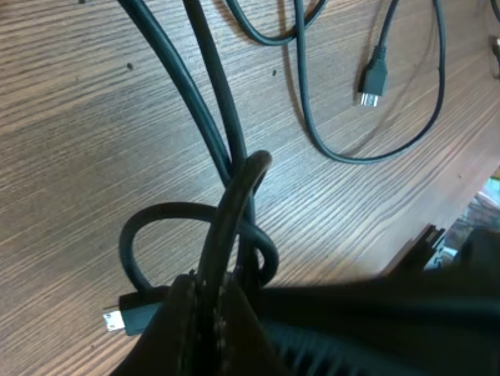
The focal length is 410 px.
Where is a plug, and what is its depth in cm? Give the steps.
Location: (375, 71)
Edge pixels: (367, 105), (382, 46)
Size in the image = √((382 - 367)² + (105 - 46)²) = 61 px
Physical size ≈ 5.1 cm
Distance = focal length · physical size / size in the image = 410 · 5.1 / 61 = 34.3 cm
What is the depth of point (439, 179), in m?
0.565
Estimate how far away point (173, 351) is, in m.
0.060
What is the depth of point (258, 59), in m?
0.261
